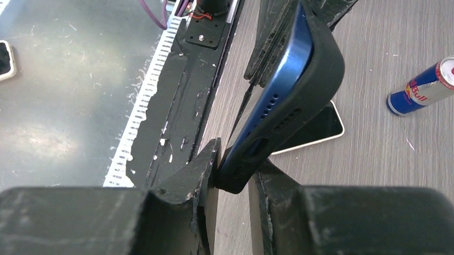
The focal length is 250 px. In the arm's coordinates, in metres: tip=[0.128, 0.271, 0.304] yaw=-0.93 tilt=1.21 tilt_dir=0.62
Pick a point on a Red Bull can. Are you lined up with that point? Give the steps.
Red Bull can: at (434, 85)
Going straight down, the gripper lands at: (228, 183)
Gap right in the image ≈ 0.301 m
Gap up in the image ≈ 0.135 m
Image right, in the arm's axes = (cos(yaw), sin(yaw)) = (cos(-0.93), sin(-0.93)) = (0.598, -0.802)
Image up, in the arm's axes = (-sin(yaw), cos(yaw)) = (0.802, 0.598)
Move = gap right × image right + gap up × image up = 0.301 × (0.598, -0.802) + 0.135 × (0.802, 0.598) = (0.288, -0.161) m
Goal = tip + move = (0.128, 0.271) + (0.288, -0.161) = (0.416, 0.110) m
Distance to move = √(0.288² + (-0.161)²) = 0.330 m
Lined up (within 0.02 m)? 0.330 ≥ 0.02, so no
